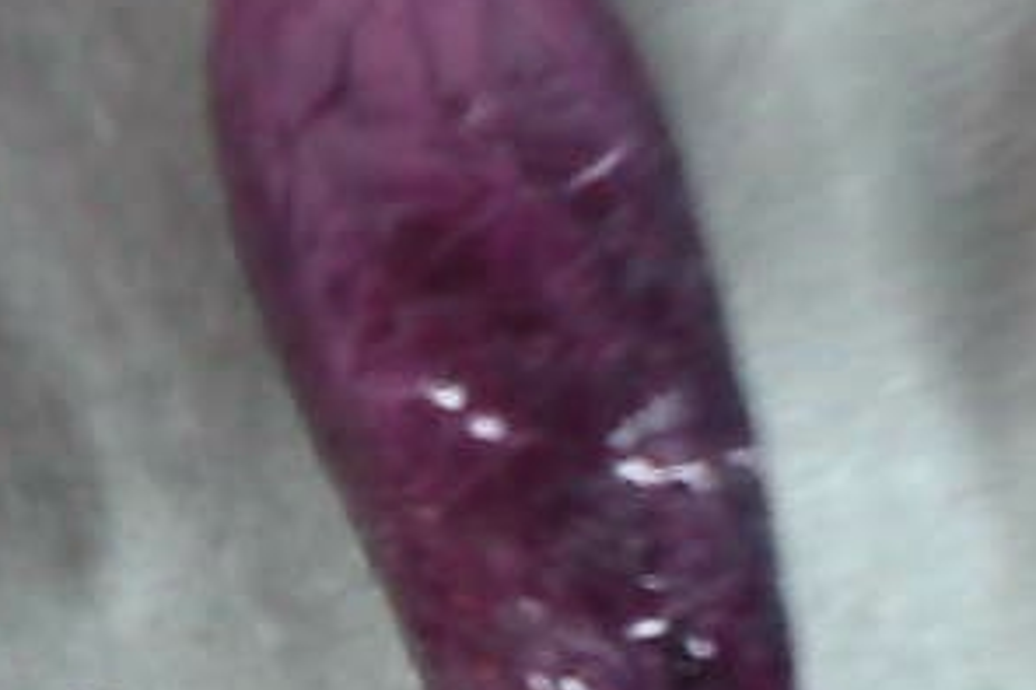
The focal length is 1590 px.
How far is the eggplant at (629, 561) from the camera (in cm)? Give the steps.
Real size ~ 3.2 cm
Edge pixels: (407, 631), (767, 518)
Size in the image = sqrt((767 - 407)**2 + (631 - 518)**2) = 377 px
Distance = focal length * real size / size in the image = 1590 * 3.2 / 377 = 13.5 cm
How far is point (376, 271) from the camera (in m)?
0.124
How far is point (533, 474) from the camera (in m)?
0.126
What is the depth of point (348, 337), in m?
0.125
